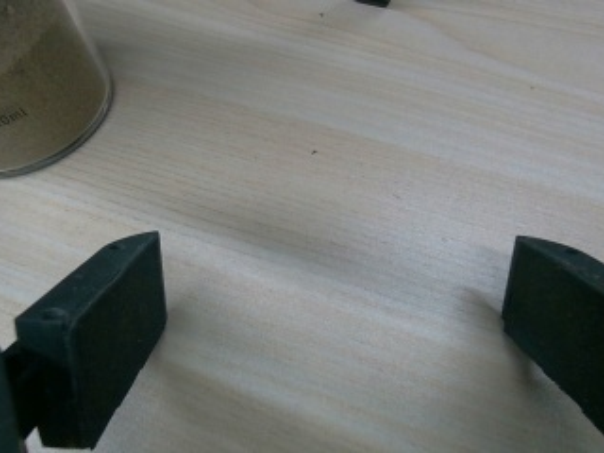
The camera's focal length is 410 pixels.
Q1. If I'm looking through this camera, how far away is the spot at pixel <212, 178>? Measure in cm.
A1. Looks like 12.1 cm.

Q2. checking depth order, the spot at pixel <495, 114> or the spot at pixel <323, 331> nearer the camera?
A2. The spot at pixel <323, 331>.

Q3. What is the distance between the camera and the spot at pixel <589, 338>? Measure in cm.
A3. 6.7 cm.

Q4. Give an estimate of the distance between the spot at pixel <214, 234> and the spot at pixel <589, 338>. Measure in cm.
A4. 8.5 cm

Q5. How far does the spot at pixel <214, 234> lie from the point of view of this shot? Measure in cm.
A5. The depth is 11.2 cm.

